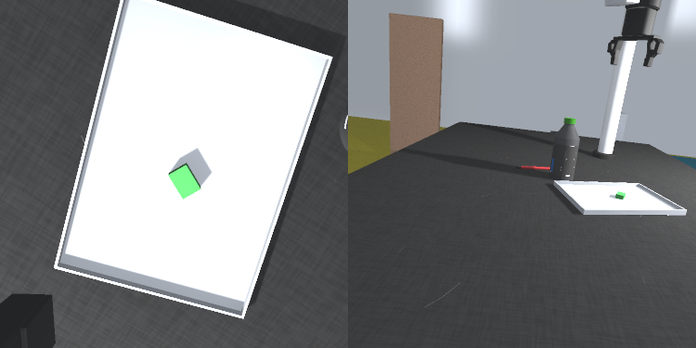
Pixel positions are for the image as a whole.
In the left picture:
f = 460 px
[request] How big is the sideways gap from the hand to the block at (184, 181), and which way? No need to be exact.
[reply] 3 cm to the left.
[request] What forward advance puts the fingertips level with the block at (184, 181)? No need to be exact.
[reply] 28 cm.
